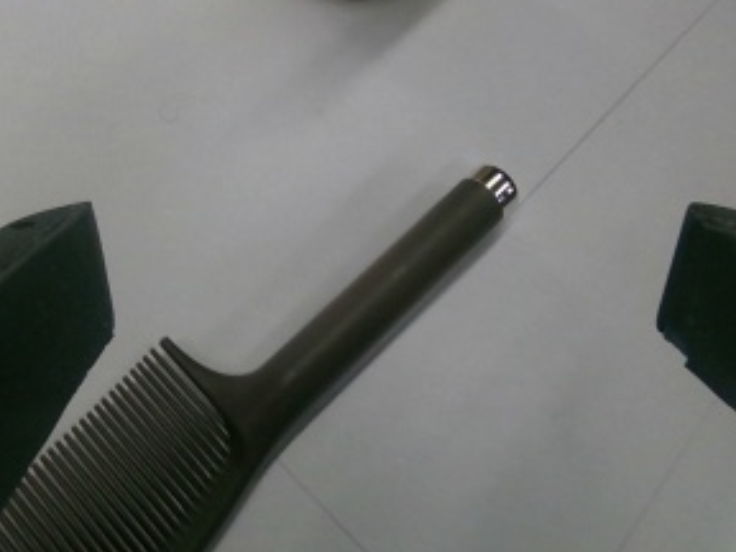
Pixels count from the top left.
The surface at column 430, row 356 is it farther from camera than the comb near column 231, row 415? (Y/N) Y
Give me the range from the camera to the surface at column 716, row 545. 173 mm
Please report how much more distance separates the camera from the surface at column 711, row 474 than from the surface at column 236, row 530. 27 mm
Does the camera see the surface at column 251, row 371 from a shorter distance than the surface at column 445, row 70? (Y/N) Y
How far is it from the surface at column 548, row 141 over to the comb near column 231, row 415? 151 mm
How far off is the surface at column 548, row 141 from whoever took this picture? 212 mm
